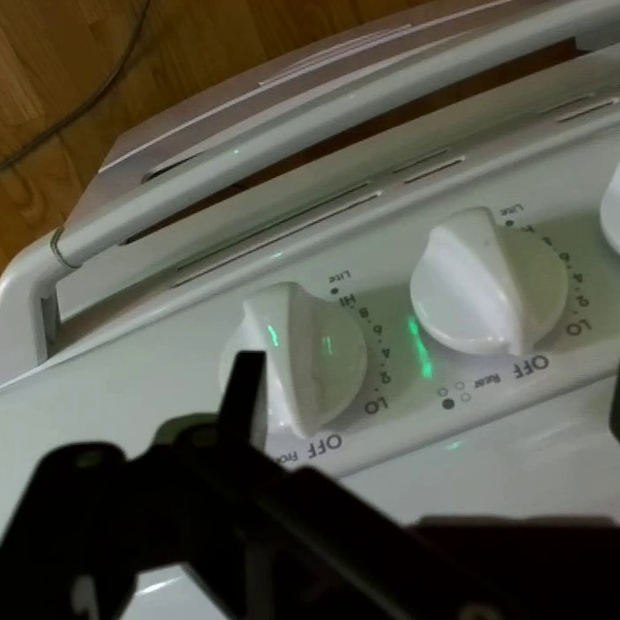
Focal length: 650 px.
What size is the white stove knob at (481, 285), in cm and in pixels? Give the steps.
Physical size ≈ 4.9 cm
Endpoints: (424, 253), (552, 326)
Size in pixels = √((552 − 424)² + (326 − 253)²) = 147 px
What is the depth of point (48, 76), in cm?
97.2
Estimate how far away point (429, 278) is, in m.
0.220
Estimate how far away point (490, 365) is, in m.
0.210
